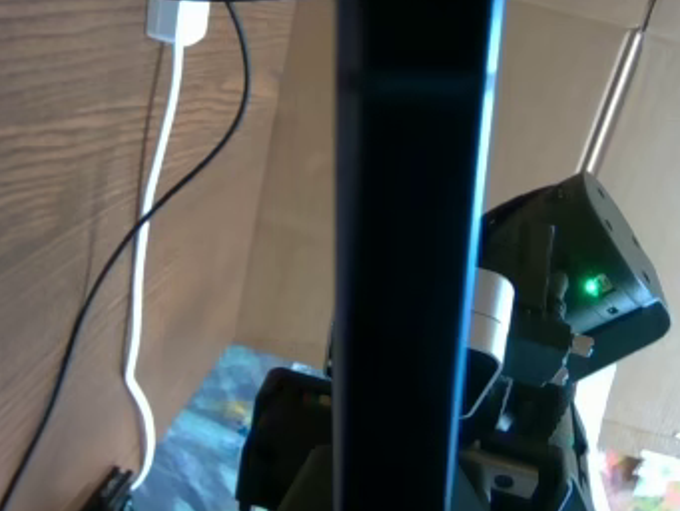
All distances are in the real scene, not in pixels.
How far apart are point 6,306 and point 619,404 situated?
902mm

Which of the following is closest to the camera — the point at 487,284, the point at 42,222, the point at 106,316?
the point at 487,284

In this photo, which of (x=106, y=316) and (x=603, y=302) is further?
(x=106, y=316)

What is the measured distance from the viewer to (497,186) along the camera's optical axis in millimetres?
903

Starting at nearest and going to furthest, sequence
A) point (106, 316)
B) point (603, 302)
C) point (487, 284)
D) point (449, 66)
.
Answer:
1. point (449, 66)
2. point (487, 284)
3. point (603, 302)
4. point (106, 316)

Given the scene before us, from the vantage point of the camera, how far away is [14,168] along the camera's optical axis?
356 millimetres

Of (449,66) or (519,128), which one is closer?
(449,66)

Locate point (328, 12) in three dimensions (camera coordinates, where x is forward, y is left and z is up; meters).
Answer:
(0.869, 0.015, 0.326)

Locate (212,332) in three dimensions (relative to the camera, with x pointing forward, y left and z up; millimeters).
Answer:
(895, 173, -105)

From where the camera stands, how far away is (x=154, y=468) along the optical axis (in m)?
1.148

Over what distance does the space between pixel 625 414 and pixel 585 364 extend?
84.1 cm

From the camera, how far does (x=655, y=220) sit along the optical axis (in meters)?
0.890

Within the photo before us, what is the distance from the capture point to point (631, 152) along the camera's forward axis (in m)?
0.862

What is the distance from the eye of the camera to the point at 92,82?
41.1 cm

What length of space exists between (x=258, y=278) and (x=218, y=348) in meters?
0.127

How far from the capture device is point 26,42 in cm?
33.7

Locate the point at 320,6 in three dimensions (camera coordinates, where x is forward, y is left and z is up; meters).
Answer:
(0.867, 0.026, 0.333)

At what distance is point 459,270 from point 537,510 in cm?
19.4

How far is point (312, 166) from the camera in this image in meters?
0.941

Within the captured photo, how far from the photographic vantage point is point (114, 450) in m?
0.633

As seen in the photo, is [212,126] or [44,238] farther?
[212,126]

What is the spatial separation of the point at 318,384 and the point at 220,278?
660mm

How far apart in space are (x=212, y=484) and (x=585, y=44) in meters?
0.928
